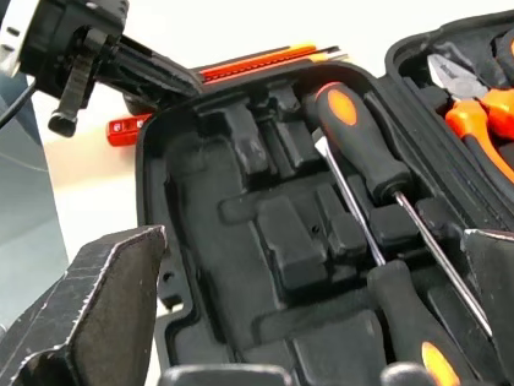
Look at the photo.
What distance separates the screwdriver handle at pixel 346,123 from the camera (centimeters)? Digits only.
25.7
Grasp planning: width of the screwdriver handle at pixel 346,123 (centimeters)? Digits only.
2.3
